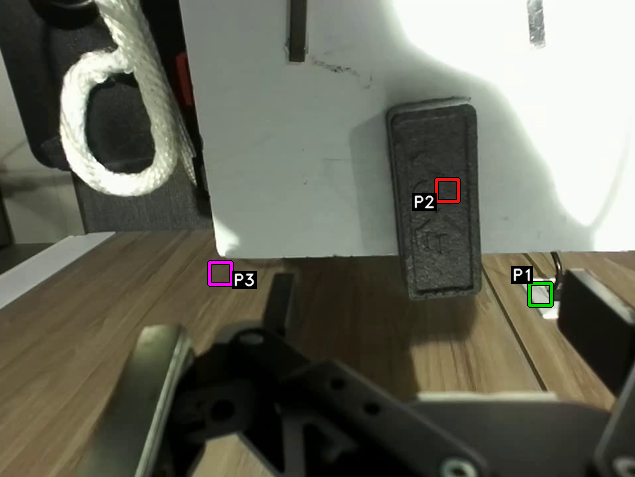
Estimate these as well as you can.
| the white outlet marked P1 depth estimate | 83.3 cm |
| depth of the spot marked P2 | 29.9 cm |
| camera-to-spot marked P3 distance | 104.9 cm |
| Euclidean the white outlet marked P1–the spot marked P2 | 63.2 cm |
